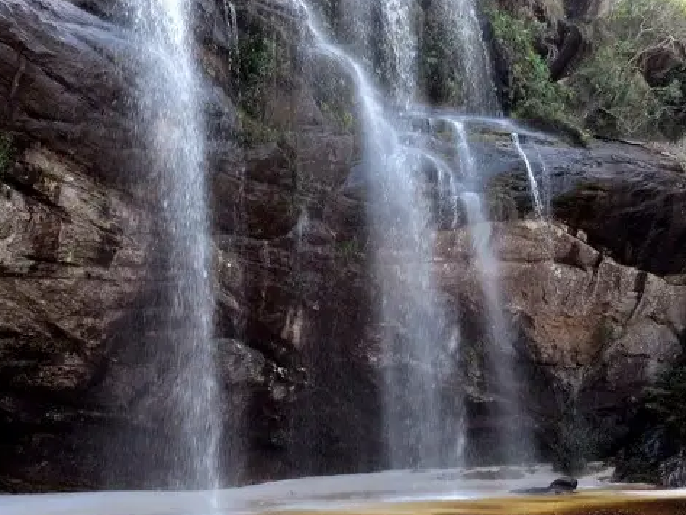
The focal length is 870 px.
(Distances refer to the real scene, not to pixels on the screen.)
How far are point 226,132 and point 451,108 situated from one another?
8874mm

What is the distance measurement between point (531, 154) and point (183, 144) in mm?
8507

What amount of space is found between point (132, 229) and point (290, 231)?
321 cm

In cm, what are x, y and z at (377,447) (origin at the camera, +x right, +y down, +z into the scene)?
(68, 374, 1731)

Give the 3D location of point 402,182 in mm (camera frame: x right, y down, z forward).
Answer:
(1226, -1565, 17955)

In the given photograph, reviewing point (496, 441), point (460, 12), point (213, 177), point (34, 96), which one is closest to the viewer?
point (34, 96)

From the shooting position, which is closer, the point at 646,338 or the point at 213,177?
the point at 213,177

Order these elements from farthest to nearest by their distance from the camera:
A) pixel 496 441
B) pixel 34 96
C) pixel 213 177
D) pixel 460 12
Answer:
pixel 460 12, pixel 496 441, pixel 213 177, pixel 34 96

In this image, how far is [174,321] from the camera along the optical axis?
1460 centimetres

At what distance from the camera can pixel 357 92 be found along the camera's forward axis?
1855 centimetres

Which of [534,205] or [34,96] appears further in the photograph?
[534,205]

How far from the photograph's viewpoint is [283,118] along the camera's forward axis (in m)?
16.6

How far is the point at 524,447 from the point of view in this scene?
735 inches

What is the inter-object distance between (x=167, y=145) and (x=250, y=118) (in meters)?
2.12

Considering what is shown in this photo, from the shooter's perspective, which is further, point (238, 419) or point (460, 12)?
point (460, 12)

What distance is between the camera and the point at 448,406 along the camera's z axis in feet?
59.2

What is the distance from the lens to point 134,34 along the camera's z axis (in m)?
14.6

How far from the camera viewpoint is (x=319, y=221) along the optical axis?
1662cm

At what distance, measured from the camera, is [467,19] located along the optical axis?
2357 cm

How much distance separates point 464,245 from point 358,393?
3.82 meters

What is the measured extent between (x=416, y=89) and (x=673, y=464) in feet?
35.2

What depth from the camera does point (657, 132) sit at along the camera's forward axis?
1022 inches

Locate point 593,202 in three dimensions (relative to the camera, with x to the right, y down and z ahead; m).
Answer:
(5.60, -1.24, 19.46)
